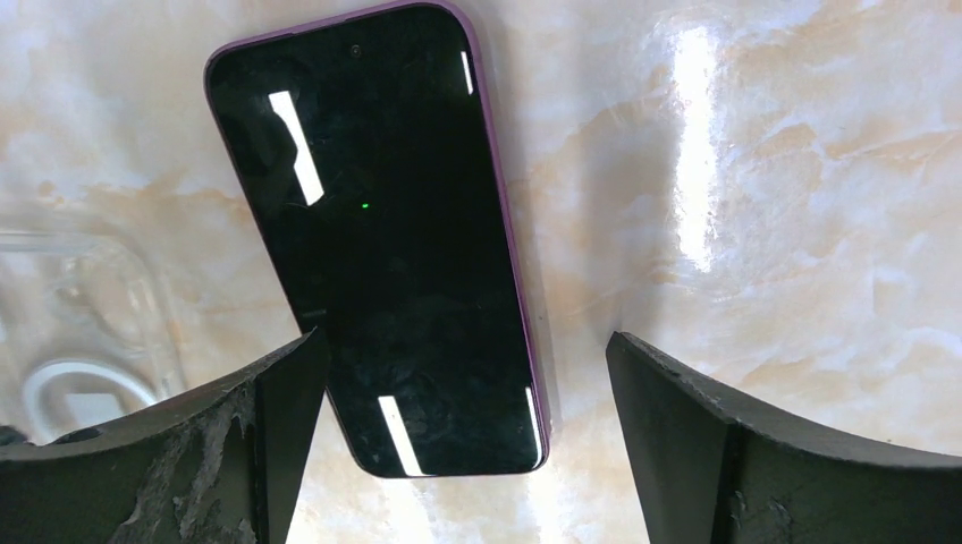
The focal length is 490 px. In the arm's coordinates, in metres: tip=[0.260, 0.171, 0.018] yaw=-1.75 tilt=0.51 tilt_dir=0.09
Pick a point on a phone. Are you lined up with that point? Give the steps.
Phone: at (348, 95)
Going straight down, the gripper lands at: (468, 342)
Offset right in the image: about -0.029 m
Offset up in the image: about 0.070 m
Image right, in the arm's axes = (cos(yaw), sin(yaw)) = (cos(-1.75), sin(-1.75)) = (-0.178, -0.984)
Image up, in the arm's axes = (-sin(yaw), cos(yaw)) = (0.984, -0.178)
Move = offset right * image right + offset up * image up = -0.029 * (-0.178, -0.984) + 0.070 * (0.984, -0.178) = (0.074, 0.016) m
Target = tip + move = (0.260, 0.171) + (0.074, 0.016) = (0.334, 0.187) m
Distance to move = sqrt(0.074^2 + 0.016^2) = 0.076 m
Lined up (within 0.02 m)? 0.076 >= 0.02, so no
